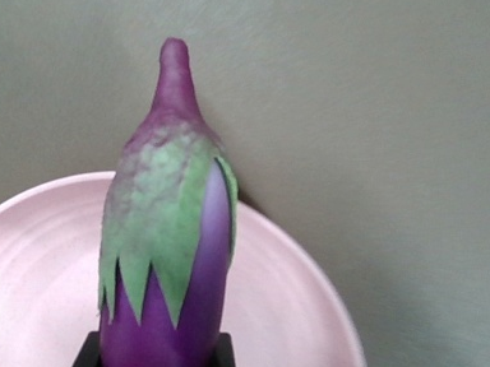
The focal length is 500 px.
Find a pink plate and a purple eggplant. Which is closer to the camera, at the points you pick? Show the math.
Pink plate: at (8, 310), depth ~ 22.9 cm
Purple eggplant: at (169, 214), depth ~ 11.0 cm
Comparison: 11.0 < 22.9
Closer to the camera: purple eggplant
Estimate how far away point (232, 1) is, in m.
0.209
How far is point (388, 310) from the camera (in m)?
0.222
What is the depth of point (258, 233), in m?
0.200
